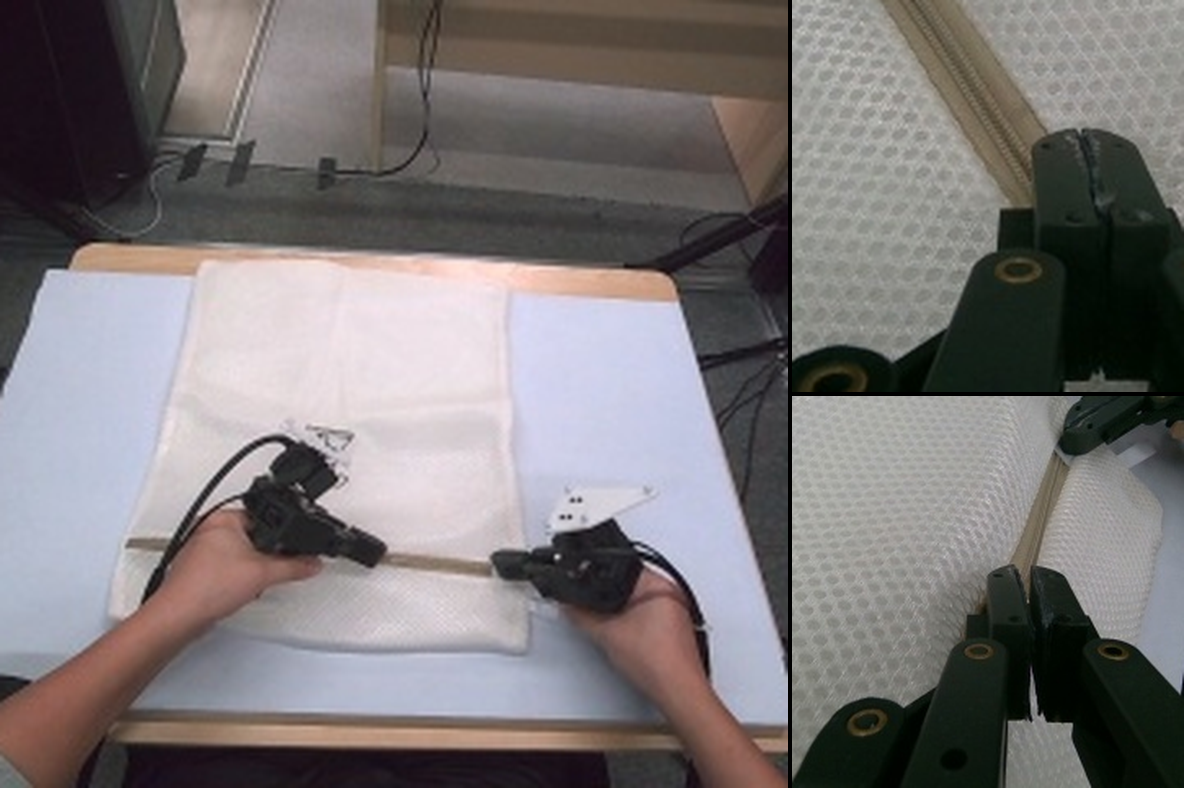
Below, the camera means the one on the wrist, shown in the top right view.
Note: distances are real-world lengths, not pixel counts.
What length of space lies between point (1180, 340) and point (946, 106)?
72 millimetres

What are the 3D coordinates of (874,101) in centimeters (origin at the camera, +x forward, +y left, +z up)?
(12.2, 2.3, 2.0)

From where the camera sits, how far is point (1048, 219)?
77 mm

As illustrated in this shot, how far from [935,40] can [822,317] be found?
0.065 m

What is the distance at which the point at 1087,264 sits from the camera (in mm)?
76

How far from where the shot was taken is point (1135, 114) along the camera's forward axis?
10.3 cm

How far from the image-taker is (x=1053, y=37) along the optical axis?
0.118 m

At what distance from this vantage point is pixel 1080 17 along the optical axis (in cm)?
11.6

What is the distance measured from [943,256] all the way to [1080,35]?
5.3 cm

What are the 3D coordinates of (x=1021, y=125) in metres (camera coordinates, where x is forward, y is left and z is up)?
(0.112, -0.007, 0.014)

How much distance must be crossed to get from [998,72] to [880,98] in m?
0.025

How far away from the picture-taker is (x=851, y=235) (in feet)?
0.351

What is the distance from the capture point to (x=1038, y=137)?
0.359ft

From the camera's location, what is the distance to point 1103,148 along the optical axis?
9.4cm

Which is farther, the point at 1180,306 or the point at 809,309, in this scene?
the point at 809,309

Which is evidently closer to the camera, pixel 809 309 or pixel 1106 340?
pixel 1106 340

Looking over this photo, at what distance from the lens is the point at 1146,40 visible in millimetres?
107

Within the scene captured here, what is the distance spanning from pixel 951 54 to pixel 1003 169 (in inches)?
1.39

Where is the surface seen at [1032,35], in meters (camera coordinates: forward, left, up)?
(0.121, -0.010, 0.035)

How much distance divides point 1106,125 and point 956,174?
30mm
